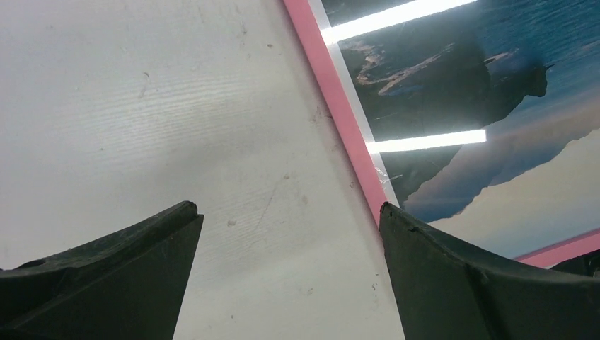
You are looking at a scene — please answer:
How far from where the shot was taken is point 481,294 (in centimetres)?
6.4

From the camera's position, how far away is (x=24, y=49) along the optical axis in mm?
233

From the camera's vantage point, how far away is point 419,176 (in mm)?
373

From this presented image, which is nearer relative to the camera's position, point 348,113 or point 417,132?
point 348,113

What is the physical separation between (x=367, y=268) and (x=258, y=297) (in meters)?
0.132

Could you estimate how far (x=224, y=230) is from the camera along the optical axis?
11.81 inches

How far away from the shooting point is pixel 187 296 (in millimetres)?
294

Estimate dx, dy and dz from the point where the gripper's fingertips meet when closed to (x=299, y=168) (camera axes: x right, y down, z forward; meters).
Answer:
(0.007, -0.022, 0.171)

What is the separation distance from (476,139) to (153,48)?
0.379 meters

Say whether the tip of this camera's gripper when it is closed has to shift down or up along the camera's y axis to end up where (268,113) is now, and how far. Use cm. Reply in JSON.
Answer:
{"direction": "up", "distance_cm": 7.6}

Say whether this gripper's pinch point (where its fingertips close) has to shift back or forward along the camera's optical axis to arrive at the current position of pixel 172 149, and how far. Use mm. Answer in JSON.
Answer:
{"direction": "forward", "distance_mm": 127}

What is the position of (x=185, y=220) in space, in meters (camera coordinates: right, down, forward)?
(-0.048, 0.020, 0.128)

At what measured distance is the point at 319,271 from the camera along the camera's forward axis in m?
0.341

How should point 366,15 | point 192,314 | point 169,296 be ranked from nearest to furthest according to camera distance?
point 169,296
point 192,314
point 366,15

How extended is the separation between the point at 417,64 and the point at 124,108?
1.021 ft

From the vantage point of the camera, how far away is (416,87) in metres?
0.357

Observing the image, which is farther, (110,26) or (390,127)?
(390,127)

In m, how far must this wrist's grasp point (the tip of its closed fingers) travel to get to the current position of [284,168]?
0.167

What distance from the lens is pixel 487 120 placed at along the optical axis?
38.3cm

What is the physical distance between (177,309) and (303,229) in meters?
0.212

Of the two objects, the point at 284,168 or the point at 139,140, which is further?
the point at 284,168

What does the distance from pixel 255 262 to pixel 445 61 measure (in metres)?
0.318

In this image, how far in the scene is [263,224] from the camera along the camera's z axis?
0.313 metres

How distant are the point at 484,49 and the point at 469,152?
12.5cm

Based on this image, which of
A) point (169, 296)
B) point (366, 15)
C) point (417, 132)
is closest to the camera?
point (169, 296)

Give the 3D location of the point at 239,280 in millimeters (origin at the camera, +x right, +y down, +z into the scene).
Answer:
(-60, 108, 310)

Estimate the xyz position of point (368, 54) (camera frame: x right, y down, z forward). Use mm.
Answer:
(77, -131, 333)
